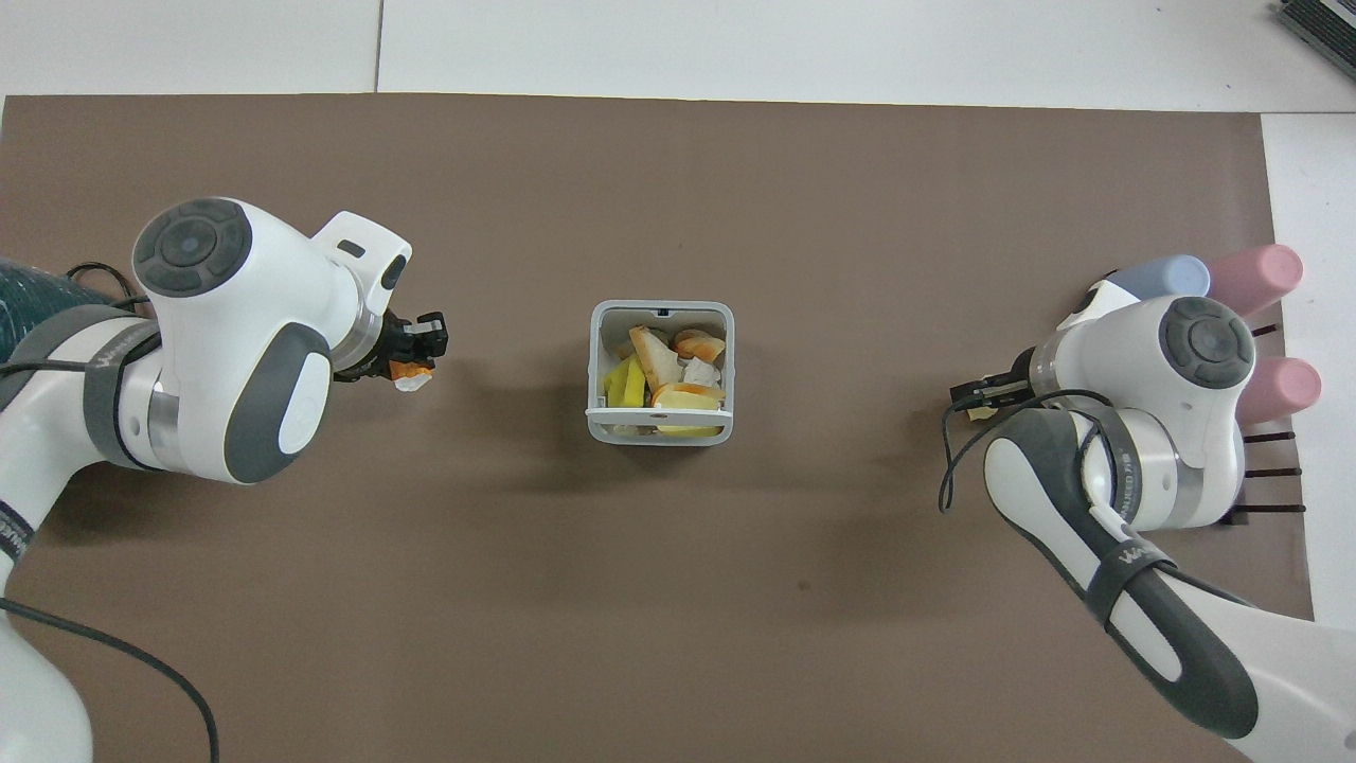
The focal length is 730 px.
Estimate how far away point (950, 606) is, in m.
0.85
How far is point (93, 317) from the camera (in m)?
0.47
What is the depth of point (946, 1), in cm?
95.9
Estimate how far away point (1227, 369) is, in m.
0.51
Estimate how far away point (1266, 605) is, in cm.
85.2
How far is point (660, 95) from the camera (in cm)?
93.2
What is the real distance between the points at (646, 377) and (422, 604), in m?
0.37
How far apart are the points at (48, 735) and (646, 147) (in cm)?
78.7
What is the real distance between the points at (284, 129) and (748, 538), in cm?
77.7
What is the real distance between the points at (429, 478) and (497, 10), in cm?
60.9
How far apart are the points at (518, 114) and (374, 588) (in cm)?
60.4
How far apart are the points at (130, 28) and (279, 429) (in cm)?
83.2
